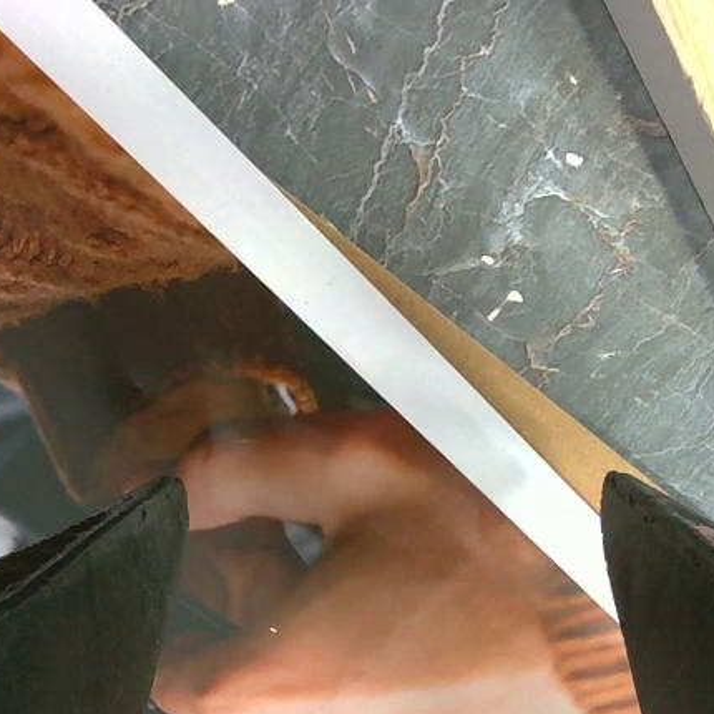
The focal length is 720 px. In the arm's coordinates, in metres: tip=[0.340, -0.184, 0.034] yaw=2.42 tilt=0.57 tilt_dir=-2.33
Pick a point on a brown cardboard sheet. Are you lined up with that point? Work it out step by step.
Brown cardboard sheet: at (482, 372)
Spot straight below the gripper: (388, 453)
Offset right in the picture ≈ 0.022 m
Offset up in the picture ≈ 0.019 m
Picture right, in the arm's axes = (cos(yaw), sin(yaw)) = (cos(2.42), sin(2.42)) = (-0.751, 0.661)
Picture up, in the arm's axes = (-sin(yaw), cos(yaw)) = (-0.661, -0.751)
Move = offset right × picture right + offset up × picture up = 0.022 × (-0.751, 0.661) + 0.019 × (-0.661, -0.751) = (-0.029, 0.000) m
Goal = tip + move = (0.340, -0.184) + (-0.029, 0.000) = (0.311, -0.184) m
Length of the move = √((-0.029)² + 0.000²) = 0.029 m
Lined up (within 0.02 m)? 0.029 ≥ 0.02, so no
